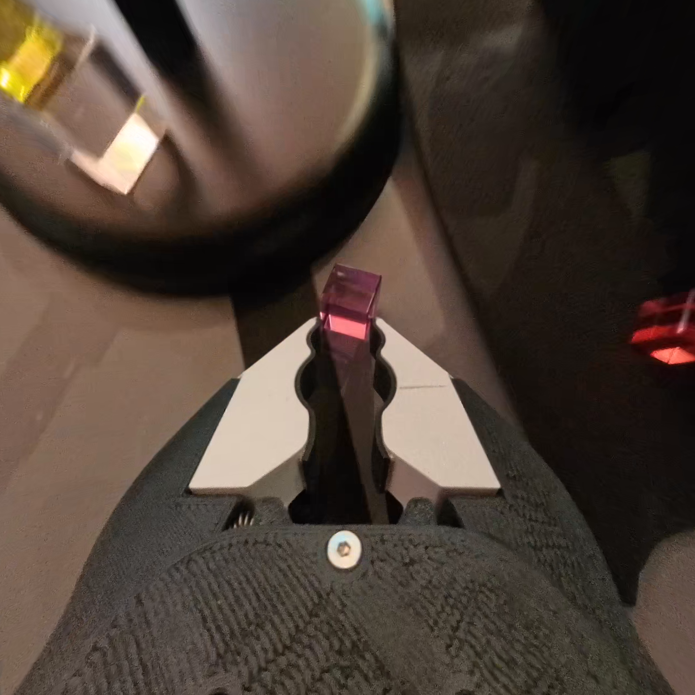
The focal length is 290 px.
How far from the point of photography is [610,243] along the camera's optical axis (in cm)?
16.3

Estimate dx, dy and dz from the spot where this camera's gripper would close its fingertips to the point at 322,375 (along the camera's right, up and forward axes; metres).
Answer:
(-0.013, -0.029, 0.005)

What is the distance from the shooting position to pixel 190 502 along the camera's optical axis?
0.201ft

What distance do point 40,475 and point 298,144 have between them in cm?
21.4

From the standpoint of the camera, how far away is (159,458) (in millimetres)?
70

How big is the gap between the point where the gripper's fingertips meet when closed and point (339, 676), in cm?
12.8

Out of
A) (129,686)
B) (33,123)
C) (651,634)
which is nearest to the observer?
(129,686)

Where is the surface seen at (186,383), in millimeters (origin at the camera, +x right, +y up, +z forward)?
(-87, -20, 158)

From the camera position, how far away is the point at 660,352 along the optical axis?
15.1 centimetres

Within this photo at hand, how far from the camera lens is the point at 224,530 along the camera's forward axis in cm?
5.6

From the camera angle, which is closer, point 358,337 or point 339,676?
point 339,676

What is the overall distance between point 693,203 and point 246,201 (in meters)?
0.22

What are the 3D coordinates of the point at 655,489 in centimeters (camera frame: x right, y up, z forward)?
(15.2, -7.0, 14.4)

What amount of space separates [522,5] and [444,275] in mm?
185

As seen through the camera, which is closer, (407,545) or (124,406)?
(407,545)

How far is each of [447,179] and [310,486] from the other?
0.18m

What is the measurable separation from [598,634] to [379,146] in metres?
0.19

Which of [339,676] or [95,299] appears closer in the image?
[339,676]

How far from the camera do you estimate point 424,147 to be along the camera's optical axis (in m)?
0.16

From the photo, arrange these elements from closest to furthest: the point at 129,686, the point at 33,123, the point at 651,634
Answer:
the point at 129,686, the point at 33,123, the point at 651,634

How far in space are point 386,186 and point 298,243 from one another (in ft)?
0.23

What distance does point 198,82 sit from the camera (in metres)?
0.15

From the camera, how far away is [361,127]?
14.7 centimetres

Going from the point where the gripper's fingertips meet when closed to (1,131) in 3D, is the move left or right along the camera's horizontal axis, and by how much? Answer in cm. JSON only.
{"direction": "left", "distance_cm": 16.8}

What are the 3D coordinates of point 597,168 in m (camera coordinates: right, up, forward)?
(0.146, 0.105, 0.170)

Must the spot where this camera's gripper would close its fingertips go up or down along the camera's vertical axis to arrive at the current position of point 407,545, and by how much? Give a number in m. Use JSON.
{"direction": "down", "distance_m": 0.048}

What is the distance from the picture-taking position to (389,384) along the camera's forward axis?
0.10 metres
